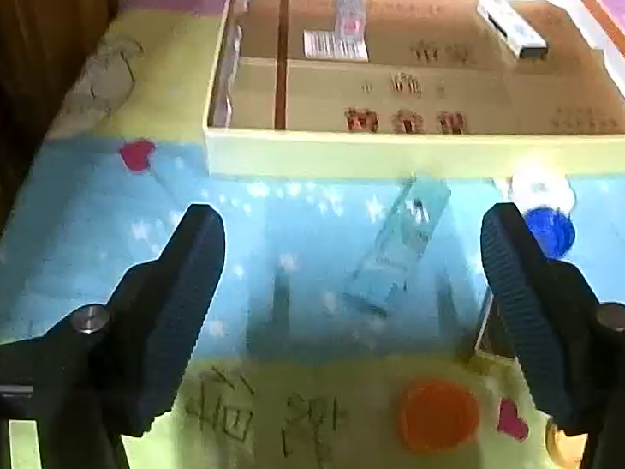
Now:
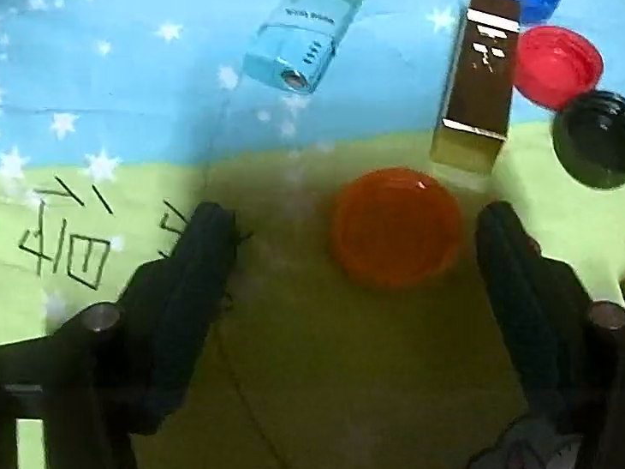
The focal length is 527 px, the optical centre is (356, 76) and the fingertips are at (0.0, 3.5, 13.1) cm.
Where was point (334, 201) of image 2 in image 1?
[401, 397]
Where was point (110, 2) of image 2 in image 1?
[239, 230]
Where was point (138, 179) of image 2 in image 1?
[270, 373]
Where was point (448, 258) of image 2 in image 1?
[470, 435]
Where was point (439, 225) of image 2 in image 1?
[467, 416]
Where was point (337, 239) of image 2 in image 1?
[402, 421]
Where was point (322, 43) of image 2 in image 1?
[398, 284]
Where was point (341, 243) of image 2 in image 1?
[404, 424]
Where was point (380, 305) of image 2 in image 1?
[426, 463]
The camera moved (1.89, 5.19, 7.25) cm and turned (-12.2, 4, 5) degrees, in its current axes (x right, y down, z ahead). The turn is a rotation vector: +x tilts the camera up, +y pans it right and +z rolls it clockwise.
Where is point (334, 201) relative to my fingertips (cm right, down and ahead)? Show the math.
Same point in image 1: (401, 397)
Lens distortion: too large to triangulate
Depth by eye ≈ 13.2 cm
Right of the camera = (x - centre x) × depth / focal length = (334 - 356) × 13.2 / 527 = -0.6 cm
Down from the camera = (y - centre y) × depth / focal length = (201 - 76) × 13.2 / 527 = 3.1 cm
From the fingertips = (right, down, depth) - fingertips = (-0.6, 3.1, 13.2) - (0.0, 3.5, 13.1) = (-0.6, -0.4, 0.1) cm
Would the fingertips close on that exact spot? yes
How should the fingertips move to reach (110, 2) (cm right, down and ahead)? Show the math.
Same point in image 1: (239, 230)
Lens distortion: too large to triangulate
Depth by eye ≈ 16.9 cm
Right of the camera ≈ -8.6 cm
Down from the camera ≈ -2.6 cm
From the fingertips = (right, down, depth) - fingertips = (-8.6, -2.6, 16.9) - (0.0, 3.5, 13.1) = (-8.6, -6.1, 3.8) cm
Would the fingertips close on that exact spot? no
